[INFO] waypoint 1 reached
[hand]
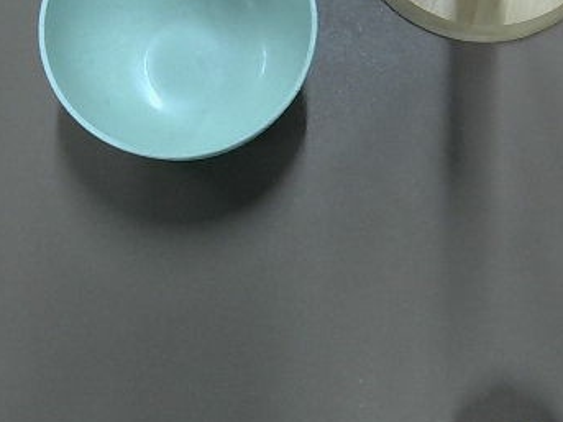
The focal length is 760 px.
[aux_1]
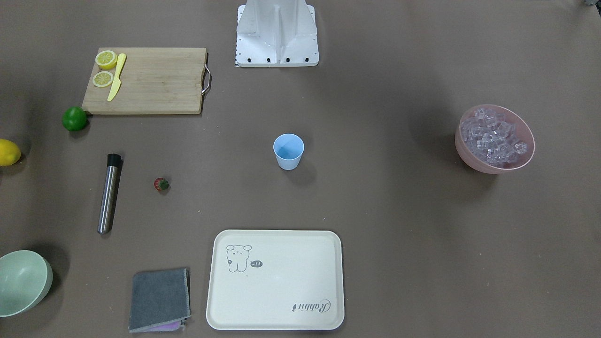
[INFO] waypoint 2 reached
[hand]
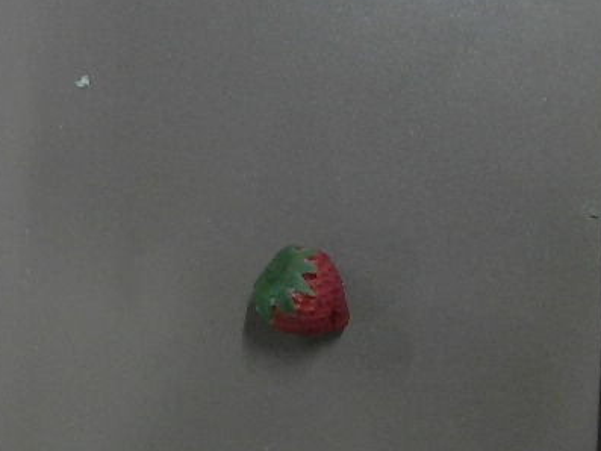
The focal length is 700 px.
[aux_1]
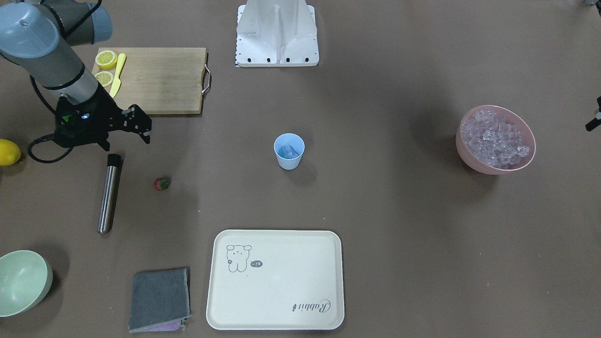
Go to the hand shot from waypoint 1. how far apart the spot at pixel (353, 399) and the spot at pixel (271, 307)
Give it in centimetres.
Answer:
around 6.3 cm
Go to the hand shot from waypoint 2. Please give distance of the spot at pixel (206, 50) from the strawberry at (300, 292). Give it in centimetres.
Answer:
around 10.6 cm
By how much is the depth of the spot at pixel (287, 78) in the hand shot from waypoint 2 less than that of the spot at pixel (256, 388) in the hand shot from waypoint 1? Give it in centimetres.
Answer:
11.6 cm
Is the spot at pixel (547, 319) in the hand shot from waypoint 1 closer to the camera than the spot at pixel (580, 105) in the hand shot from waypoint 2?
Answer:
no
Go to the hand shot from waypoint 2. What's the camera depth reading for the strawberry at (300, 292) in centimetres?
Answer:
around 24.1 cm
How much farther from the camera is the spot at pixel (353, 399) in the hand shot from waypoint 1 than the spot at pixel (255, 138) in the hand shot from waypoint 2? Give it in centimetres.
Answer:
11.4 cm
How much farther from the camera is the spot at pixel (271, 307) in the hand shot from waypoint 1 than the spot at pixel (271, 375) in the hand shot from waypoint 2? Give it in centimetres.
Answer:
12.8 cm
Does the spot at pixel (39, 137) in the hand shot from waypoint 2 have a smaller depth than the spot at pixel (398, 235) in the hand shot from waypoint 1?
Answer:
yes
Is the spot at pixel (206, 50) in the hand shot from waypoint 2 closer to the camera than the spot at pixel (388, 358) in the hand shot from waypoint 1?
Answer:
yes
